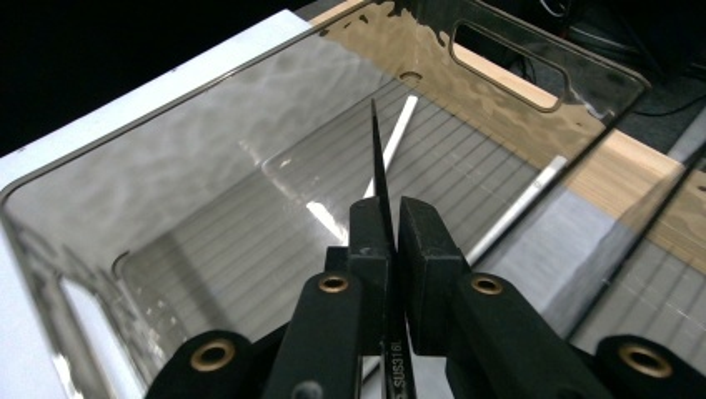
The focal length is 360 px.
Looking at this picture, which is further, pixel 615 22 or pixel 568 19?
pixel 615 22

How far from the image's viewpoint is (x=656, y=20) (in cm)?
113.4

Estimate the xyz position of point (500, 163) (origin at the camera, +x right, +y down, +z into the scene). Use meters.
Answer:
(0.099, -0.025, 0.241)

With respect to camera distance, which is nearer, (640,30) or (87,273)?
(87,273)

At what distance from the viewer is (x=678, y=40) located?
1.06 meters

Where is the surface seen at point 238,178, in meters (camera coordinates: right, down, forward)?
(-0.075, -0.015, 0.239)

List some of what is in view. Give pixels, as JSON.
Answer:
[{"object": "thin dark chopstick", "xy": [380, 177]}]

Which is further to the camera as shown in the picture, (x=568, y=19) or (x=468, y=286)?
(x=568, y=19)

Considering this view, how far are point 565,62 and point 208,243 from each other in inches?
8.99

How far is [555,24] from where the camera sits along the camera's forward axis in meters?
1.20

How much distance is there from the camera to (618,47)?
1.29 m

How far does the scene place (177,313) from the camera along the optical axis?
196 millimetres

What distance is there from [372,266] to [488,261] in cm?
15.2

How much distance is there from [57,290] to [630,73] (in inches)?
10.62

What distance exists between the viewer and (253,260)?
211 millimetres

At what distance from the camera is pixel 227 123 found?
0.21 meters

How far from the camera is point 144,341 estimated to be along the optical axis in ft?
0.61

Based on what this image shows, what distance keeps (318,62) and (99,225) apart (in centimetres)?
15.5
